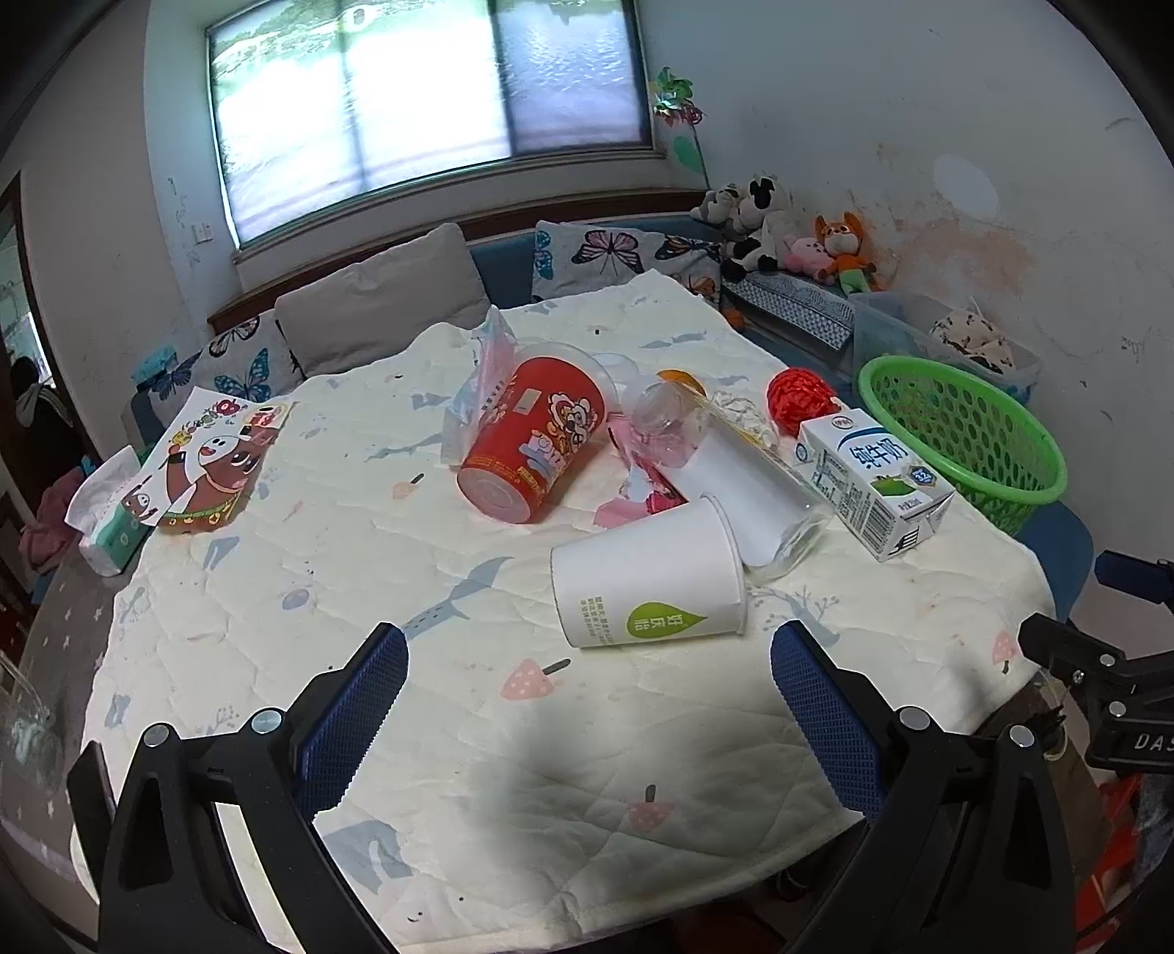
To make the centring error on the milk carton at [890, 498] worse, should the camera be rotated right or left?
Left
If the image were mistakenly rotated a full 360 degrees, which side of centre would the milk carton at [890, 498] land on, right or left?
Right
